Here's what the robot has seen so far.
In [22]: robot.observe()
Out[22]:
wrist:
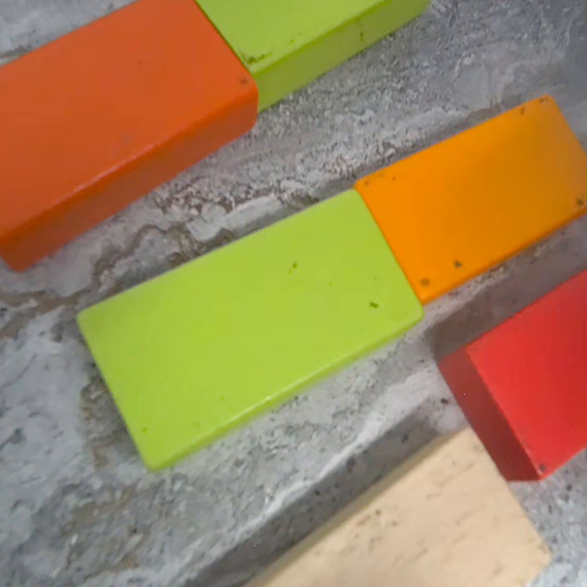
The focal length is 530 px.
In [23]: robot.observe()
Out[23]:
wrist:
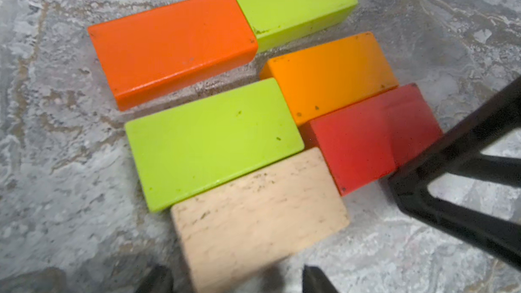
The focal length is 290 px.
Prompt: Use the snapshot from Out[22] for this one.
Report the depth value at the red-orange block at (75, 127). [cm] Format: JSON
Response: {"answer_cm": 9.6}

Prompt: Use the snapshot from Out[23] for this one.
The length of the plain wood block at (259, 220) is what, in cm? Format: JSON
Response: {"answer_cm": 5.4}

